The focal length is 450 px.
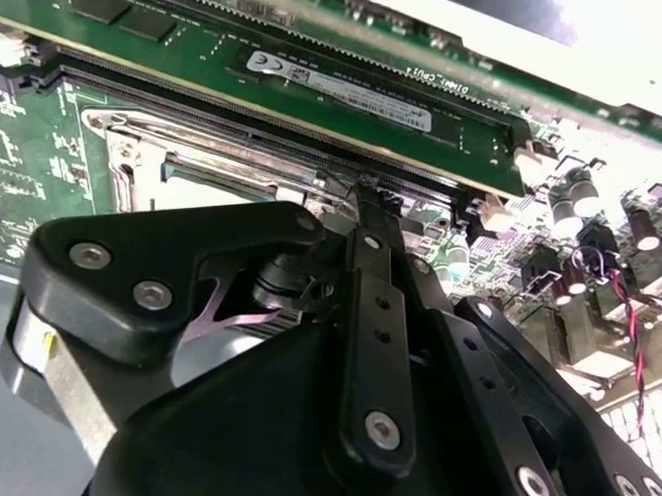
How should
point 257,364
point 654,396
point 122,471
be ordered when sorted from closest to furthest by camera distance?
point 122,471, point 257,364, point 654,396

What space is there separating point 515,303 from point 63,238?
0.544ft

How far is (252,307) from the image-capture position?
0.11 meters

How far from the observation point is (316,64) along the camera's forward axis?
0.12 meters

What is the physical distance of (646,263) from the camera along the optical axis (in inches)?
5.86

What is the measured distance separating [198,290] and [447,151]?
0.07 m

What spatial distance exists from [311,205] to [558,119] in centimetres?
8.1

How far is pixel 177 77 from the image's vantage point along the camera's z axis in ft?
0.32

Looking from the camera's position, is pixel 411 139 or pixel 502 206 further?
pixel 502 206

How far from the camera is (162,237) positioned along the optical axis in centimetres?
8.4

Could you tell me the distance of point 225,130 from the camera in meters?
0.14

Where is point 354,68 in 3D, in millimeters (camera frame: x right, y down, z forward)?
(6, -48, 120)

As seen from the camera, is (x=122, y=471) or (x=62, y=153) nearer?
(x=122, y=471)

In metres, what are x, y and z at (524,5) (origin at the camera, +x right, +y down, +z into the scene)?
(0.019, -0.024, 0.043)

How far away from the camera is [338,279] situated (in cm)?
10.9

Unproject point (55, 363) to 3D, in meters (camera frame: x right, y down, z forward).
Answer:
(-0.044, 0.018, 0.072)

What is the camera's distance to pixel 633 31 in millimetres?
43

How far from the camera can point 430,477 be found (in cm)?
6.7

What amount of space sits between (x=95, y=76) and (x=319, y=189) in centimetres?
7.7

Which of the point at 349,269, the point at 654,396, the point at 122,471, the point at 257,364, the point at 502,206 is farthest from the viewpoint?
the point at 654,396

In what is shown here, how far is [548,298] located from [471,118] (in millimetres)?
97
